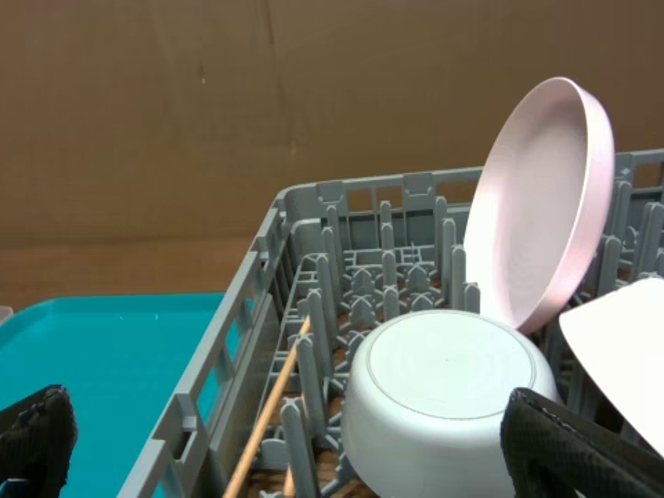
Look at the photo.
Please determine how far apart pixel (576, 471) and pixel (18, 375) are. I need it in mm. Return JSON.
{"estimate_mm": 485}
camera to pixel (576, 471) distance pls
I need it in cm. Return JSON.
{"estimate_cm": 7.6}
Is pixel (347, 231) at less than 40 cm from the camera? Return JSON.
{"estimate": false}
